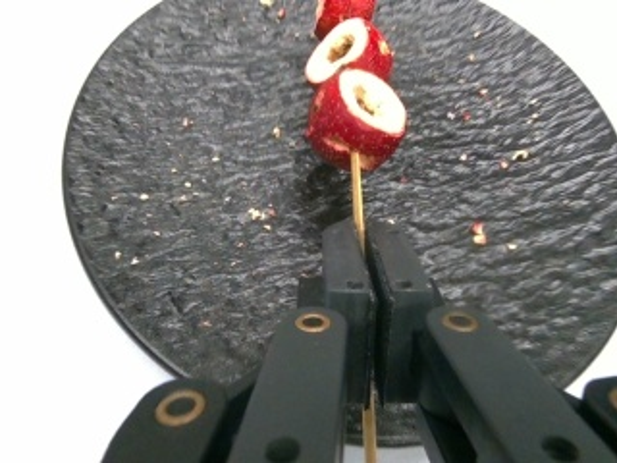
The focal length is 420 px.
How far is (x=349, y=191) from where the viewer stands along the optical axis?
6.25 inches

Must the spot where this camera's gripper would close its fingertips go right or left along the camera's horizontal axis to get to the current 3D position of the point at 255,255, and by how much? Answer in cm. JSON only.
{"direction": "left", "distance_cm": 2.9}

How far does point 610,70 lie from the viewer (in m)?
0.224

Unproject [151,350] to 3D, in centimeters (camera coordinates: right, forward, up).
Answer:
(-4.2, 11.2, -3.2)

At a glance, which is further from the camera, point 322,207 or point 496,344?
point 322,207

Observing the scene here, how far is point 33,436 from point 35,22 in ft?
0.586

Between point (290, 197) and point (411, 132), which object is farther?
point (411, 132)

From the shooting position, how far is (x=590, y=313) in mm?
134

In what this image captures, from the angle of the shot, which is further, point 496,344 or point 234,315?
point 234,315

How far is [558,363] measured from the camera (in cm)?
12.5

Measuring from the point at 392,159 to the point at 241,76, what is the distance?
0.071 metres

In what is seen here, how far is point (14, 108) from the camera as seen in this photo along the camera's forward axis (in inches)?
6.75

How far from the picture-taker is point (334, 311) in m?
0.075

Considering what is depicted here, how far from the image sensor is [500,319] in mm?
135

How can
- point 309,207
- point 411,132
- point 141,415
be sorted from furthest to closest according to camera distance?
point 411,132 → point 309,207 → point 141,415

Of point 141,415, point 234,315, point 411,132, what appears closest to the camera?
point 141,415

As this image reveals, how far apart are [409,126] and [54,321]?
150 mm

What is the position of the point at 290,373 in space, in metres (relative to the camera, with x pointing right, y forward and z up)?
(-0.003, 0.060, -0.020)

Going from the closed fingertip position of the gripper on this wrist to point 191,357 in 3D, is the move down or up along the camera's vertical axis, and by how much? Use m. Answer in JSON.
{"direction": "down", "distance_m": 0.027}

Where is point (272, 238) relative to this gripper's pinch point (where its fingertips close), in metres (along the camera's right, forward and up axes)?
(-0.024, 0.031, 0.005)

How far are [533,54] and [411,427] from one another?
0.565 ft

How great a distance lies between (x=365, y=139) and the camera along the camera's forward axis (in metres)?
0.109

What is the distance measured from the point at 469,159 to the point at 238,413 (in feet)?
0.471

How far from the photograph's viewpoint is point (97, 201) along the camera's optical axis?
13.2cm

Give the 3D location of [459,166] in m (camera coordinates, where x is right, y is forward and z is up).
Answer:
(0.061, 0.168, 0.026)

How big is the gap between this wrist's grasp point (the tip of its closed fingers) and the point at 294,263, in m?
0.032

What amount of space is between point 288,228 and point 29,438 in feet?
0.323
